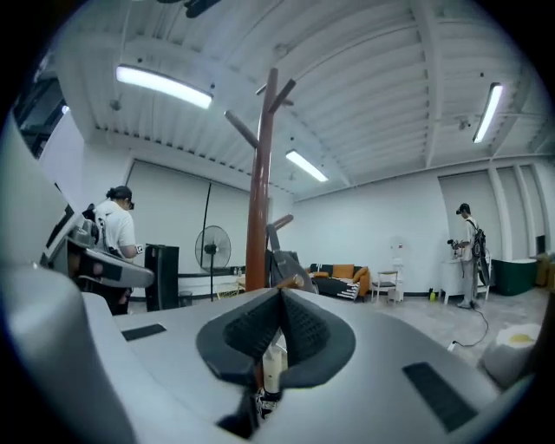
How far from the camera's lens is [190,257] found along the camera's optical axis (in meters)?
3.154

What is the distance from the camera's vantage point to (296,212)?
568.2 cm

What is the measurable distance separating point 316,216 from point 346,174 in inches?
74.19

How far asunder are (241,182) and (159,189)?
2.366 metres

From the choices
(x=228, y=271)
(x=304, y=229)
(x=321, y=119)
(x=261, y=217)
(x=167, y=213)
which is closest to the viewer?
(x=261, y=217)

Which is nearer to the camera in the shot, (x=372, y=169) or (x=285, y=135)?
(x=285, y=135)

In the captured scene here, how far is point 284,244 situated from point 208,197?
3.179 m

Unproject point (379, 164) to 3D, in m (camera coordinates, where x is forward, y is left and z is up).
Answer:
(2.970, -2.744, 1.653)

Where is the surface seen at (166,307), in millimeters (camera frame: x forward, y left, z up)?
(1674, 1988, -1468)

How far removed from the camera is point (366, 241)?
11.372 feet

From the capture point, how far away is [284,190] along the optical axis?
526.6cm

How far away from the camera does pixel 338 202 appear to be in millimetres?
4322

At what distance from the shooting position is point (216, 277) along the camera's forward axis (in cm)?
351.7

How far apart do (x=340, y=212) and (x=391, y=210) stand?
5.241ft

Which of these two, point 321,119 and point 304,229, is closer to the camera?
point 321,119

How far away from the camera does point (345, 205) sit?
4.123 metres

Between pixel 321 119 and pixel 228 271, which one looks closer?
pixel 321 119

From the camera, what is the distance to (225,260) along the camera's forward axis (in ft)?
8.811

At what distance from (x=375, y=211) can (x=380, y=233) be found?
0.671 meters

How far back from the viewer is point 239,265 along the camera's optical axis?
13.548ft

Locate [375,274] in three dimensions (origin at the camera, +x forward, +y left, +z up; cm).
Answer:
(310.3, -265.2, -140.5)

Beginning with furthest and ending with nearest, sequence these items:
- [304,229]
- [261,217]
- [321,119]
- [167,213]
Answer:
[304,229]
[167,213]
[321,119]
[261,217]

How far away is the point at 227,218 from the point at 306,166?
107.93 inches
